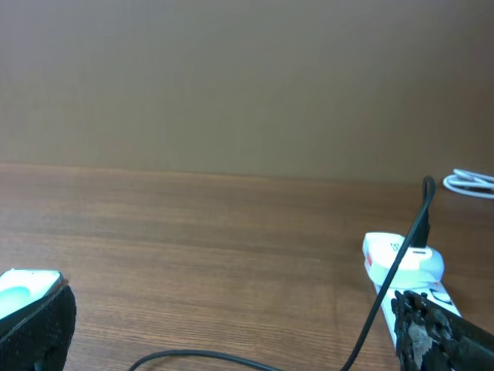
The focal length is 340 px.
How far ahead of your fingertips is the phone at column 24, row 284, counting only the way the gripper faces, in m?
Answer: 0.204m.
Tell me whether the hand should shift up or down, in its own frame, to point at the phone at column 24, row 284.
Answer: Down.
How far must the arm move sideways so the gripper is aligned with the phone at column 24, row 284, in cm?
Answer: Left by 22.8cm.
